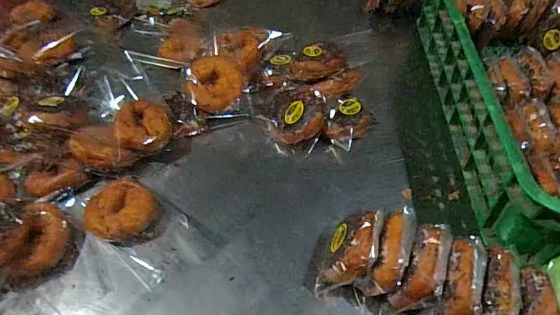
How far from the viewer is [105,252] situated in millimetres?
536

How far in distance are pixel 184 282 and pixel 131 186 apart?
16.7 centimetres

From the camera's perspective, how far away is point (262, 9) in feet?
3.04

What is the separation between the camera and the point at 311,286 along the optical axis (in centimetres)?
50.5

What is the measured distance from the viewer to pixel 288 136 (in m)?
0.65

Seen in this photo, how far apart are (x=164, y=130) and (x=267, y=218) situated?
22.3 centimetres

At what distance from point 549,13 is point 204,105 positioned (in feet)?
2.15

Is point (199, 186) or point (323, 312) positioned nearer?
point (323, 312)

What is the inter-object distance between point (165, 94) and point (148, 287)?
0.33 metres

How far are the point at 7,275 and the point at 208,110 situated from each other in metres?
0.35

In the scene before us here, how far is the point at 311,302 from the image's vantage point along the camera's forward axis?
494mm

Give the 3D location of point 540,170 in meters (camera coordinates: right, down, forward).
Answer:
(0.318, 0.016, 0.485)

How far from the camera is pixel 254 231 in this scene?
55.9cm

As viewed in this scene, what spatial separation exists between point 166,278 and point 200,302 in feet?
0.18

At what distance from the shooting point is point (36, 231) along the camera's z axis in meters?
0.52

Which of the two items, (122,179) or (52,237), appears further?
(122,179)

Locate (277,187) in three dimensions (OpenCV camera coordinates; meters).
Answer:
(-0.004, 0.046, 0.608)

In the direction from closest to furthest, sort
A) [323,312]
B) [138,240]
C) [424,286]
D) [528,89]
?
[424,286] < [323,312] < [138,240] < [528,89]

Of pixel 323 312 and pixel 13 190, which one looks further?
pixel 13 190

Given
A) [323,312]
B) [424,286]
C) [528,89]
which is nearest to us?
[424,286]

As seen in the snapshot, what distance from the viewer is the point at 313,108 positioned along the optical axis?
0.64 m

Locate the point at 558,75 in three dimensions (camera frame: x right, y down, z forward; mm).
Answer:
(444, -131, 636)

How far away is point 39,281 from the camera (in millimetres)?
512
